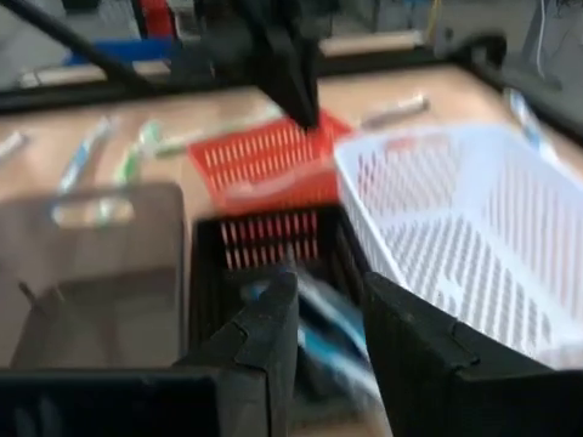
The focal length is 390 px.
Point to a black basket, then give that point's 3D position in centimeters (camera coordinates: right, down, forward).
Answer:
(264, 260), at (-2.2, 3.4, 31.4)

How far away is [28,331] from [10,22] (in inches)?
192.74

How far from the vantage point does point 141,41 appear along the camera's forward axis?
217.5 cm

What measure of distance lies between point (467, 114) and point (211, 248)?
39.5 centimetres

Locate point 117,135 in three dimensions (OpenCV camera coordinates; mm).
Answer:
(-224, -107, 502)

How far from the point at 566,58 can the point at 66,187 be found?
3629 mm

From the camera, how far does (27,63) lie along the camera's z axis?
3017mm

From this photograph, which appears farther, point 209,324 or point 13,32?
point 13,32

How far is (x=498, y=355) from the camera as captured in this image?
61mm

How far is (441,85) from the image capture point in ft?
1.936

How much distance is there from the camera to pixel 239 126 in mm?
509

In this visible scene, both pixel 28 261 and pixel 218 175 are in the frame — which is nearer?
pixel 28 261

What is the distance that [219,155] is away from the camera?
375 mm

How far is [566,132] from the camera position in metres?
0.457

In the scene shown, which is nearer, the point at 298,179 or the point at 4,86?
the point at 298,179

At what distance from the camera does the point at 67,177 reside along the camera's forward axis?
0.423 m

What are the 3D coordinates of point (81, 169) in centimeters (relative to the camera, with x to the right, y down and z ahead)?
(-23.8, -5.6, 44.2)

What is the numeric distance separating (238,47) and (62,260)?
0.208 m
